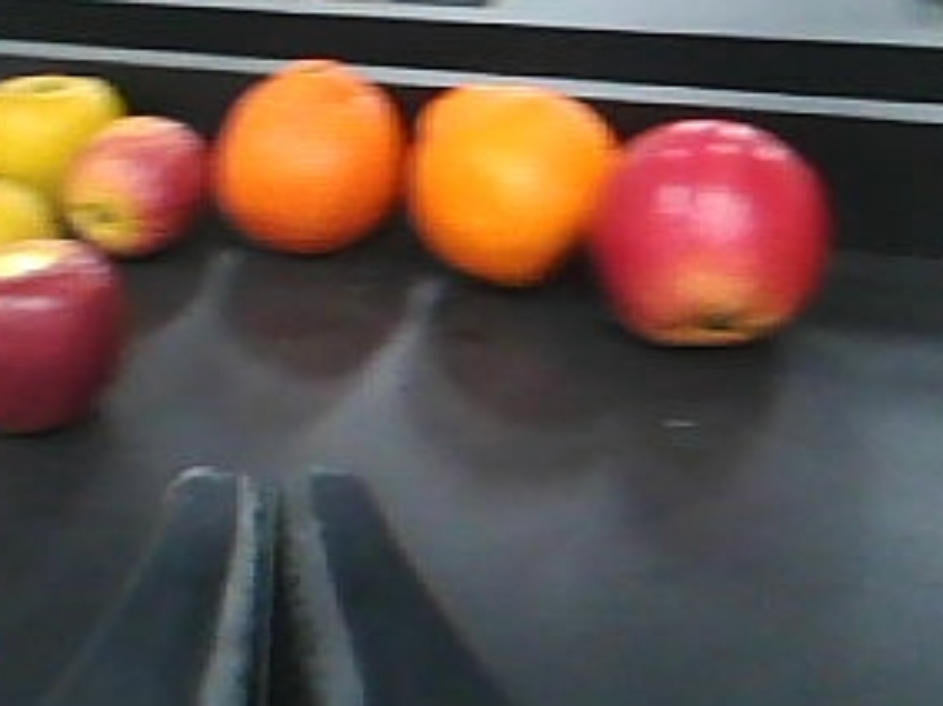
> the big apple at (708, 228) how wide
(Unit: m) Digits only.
0.099
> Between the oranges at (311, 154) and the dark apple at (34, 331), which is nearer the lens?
dark apple
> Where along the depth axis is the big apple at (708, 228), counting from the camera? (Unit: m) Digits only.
0.675
